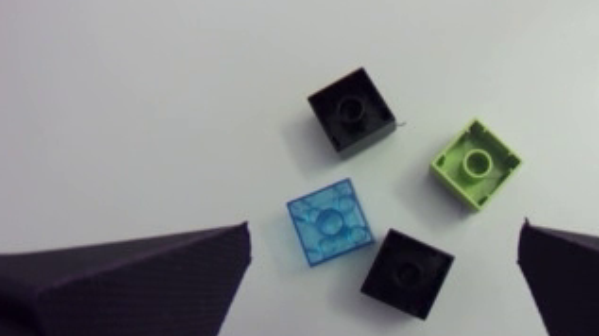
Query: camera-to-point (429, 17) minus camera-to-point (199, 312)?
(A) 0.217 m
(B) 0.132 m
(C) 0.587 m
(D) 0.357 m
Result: (B)
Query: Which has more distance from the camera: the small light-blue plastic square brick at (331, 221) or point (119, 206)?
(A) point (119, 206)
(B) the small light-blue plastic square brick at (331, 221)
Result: (A)
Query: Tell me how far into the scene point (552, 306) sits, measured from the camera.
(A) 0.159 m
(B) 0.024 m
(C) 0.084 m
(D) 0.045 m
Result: (C)
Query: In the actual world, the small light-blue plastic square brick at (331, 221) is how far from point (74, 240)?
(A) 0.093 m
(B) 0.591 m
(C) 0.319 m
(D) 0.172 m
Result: (D)
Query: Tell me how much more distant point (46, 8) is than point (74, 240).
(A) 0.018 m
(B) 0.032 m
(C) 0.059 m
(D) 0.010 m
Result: (C)
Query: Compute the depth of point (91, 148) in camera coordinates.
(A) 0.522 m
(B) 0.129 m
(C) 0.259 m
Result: (C)
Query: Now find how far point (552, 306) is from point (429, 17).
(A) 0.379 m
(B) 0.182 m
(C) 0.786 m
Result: (B)
